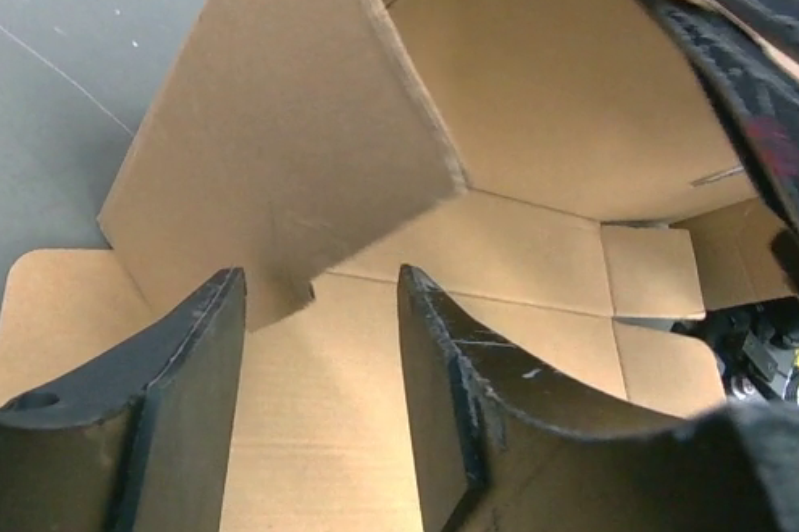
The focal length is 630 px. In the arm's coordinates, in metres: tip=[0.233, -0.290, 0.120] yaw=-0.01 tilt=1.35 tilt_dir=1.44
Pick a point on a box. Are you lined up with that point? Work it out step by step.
Box: at (523, 95)
Going straight down, the gripper lands at: (188, 363)
Offset right in the image ≈ 0.099 m
Offset up in the image ≈ 0.097 m
Image right, in the arm's axes = (cos(yaw), sin(yaw)) = (cos(-0.01), sin(-0.01)) = (1.000, -0.010)
Image up, in the arm's axes = (-sin(yaw), cos(yaw)) = (0.010, 1.000)
Move = offset right × image right + offset up × image up = 0.099 × (1.000, -0.010) + 0.097 × (0.010, 1.000) = (0.100, 0.096) m
Goal = tip + move = (0.233, -0.290) + (0.100, 0.096) = (0.333, -0.194) m
Distance to move = √(0.100² + 0.096²) = 0.139 m
Lined up (within 0.02 m)? 0.139 ≥ 0.02, so no
